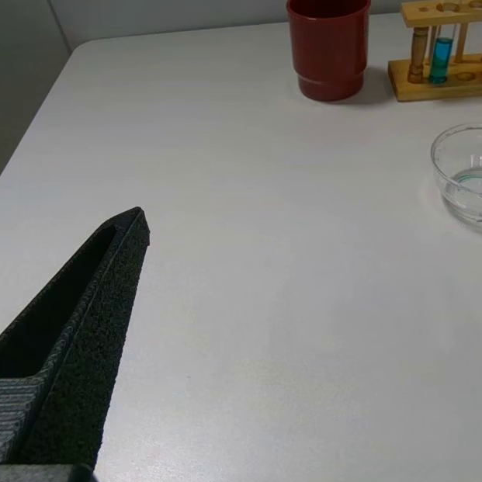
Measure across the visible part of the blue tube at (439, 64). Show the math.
Physical size ≈ 4.4 cm
Endpoints: (436, 83), (444, 37)
Apparent size = √((444 - 436)² + (83 - 37)²) = 47 px
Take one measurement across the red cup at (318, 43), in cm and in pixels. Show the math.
Physical size ≈ 7.3 cm
Endpoints: (292, 43), (366, 43)
Apparent size = 366 - 292 = 74 px
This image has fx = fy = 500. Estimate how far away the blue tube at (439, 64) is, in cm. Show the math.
Depth = focal length × physical size / apparent size = 500 × 4.4 / 47 = 46.8 cm
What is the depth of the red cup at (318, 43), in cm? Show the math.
Depth = focal length × physical size / apparent size = 500 × 7.3 / 74 = 49.3 cm
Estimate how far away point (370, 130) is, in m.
0.47
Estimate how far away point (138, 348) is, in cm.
32.9
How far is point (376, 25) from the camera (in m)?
0.63
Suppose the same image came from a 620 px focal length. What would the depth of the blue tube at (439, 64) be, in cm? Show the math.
Depth = focal length × physical size / apparent size = 620 × 4.4 / 47 = 58.0 cm
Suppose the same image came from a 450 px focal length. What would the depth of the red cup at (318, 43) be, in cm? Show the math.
Depth = focal length × physical size / apparent size = 450 × 7.3 / 74 = 44.4 cm
